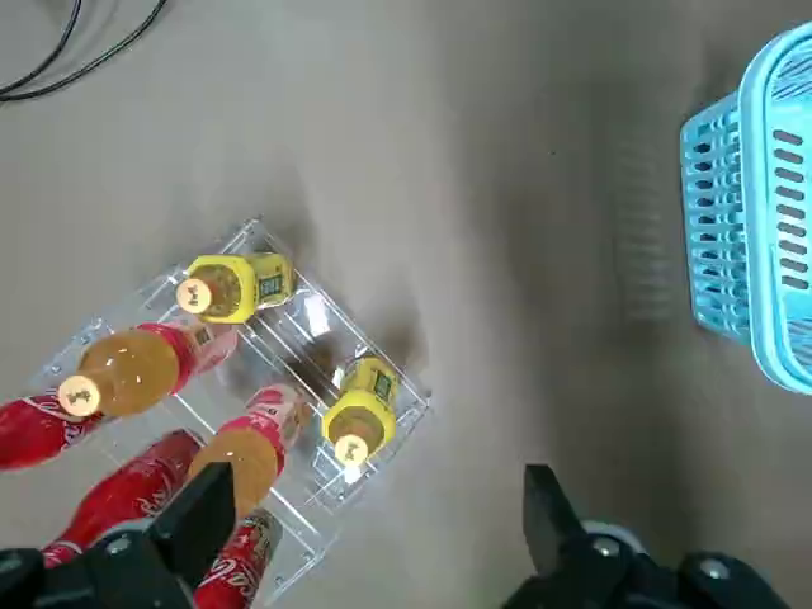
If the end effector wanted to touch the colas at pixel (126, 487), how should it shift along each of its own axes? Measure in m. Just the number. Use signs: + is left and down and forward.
+0.209, +0.110, +0.199
